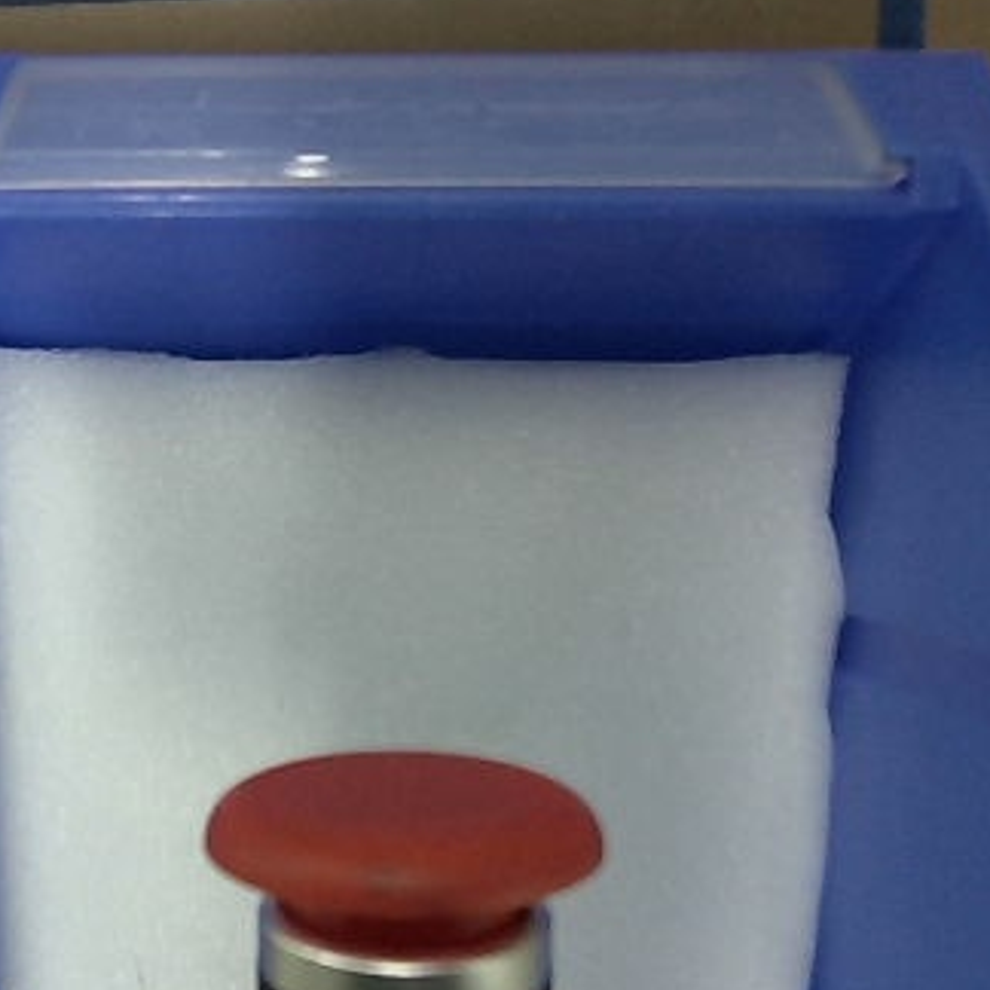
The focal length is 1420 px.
**What would a ruler say the red button is, lengthwise?
[A] 39 mm
[B] 69 mm**
A

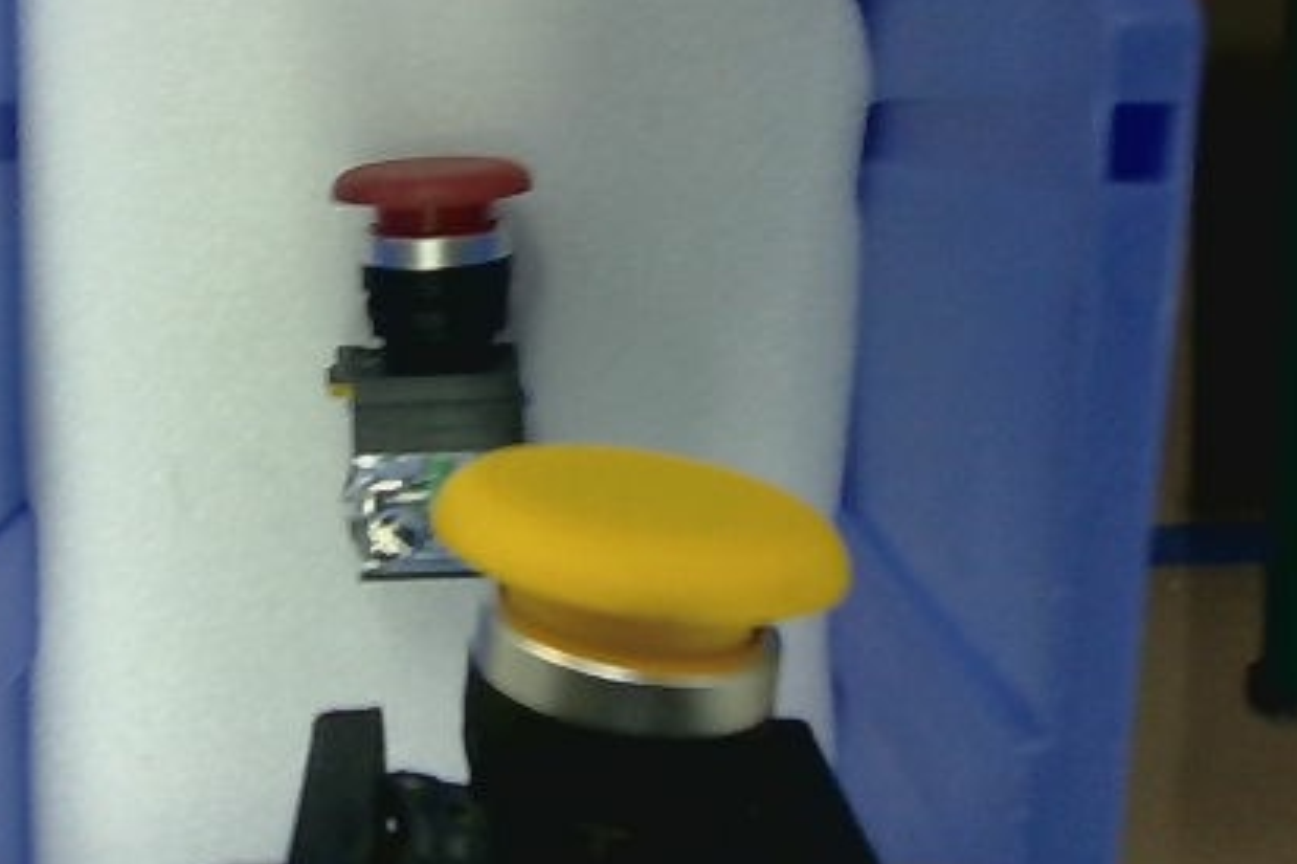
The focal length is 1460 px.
**What would a ruler say the yellow button at (645,560) is, lengthwise?
[A] 20 mm
[B] 42 mm**
B

